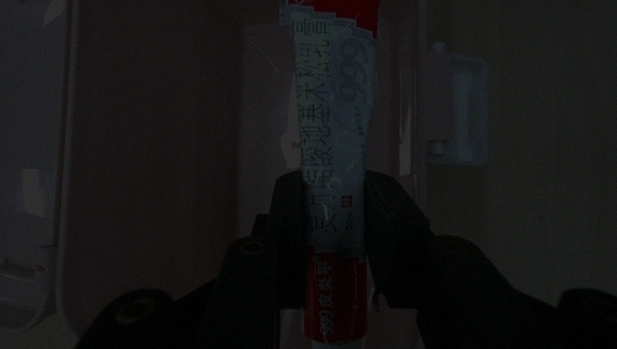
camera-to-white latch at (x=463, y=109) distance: 5.1 inches
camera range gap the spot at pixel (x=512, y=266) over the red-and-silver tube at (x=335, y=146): 5.4 inches
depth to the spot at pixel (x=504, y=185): 8.8 inches
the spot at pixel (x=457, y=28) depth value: 9.2 inches
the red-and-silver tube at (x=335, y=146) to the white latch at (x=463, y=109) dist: 3.0 inches
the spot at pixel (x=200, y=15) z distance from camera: 9.3 inches
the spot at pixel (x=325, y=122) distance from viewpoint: 3.3 inches
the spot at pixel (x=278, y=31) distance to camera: 10.3 inches
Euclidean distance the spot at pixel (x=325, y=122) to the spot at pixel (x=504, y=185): 7.7 inches
